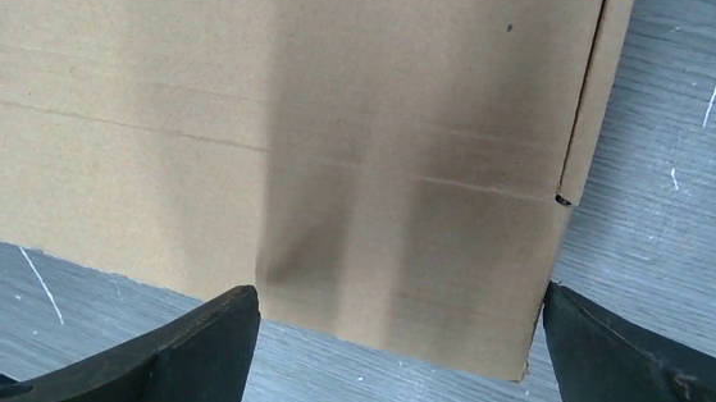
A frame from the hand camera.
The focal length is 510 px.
How far sideways must you move the gripper to be aligned with the cardboard at 342,117? Use centimeters.
=> left 1.3 centimetres
Along the approach direction, how far is the cardboard at 342,117 past the fingertips? Use centimeters.
=> about 2.0 centimetres
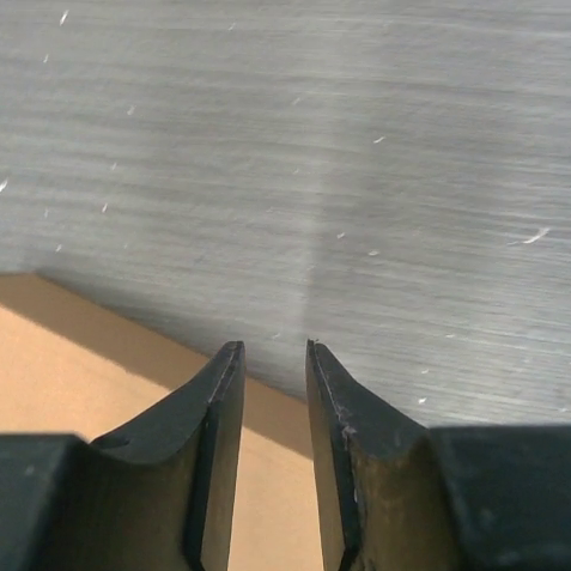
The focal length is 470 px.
How far sideways must you move the gripper to be aligned with the cardboard at 28,358? Use centimeters.
=> left 13.2 centimetres
Along the approach direction, how far is the cardboard at 28,358 past the fingertips? Use centimeters.
=> about 5.2 centimetres
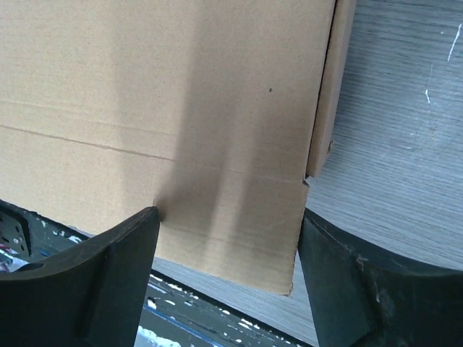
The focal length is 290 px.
How far sideways must you move the gripper to be aligned with the cardboard at 176,105? Use centimeters.
=> left 2.2 centimetres
Along the approach direction, how far is the cardboard at 176,105 past the fingertips? Use centimeters.
=> about 3.0 centimetres
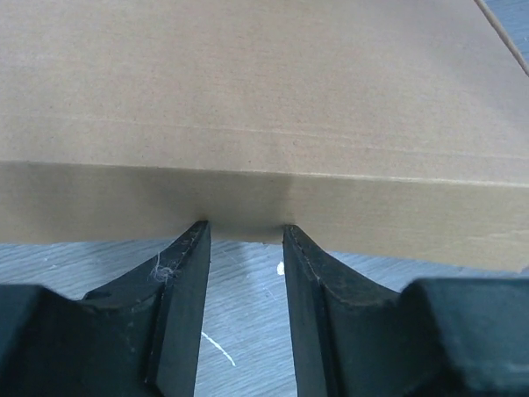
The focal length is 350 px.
How far sideways must you move the gripper to be aligned with the cardboard at 350,107? Use centimeters.
=> right 4.5 centimetres
Along the approach direction, how far is the cardboard at 350,107 past the fingertips? Use centimeters.
=> about 3.7 centimetres
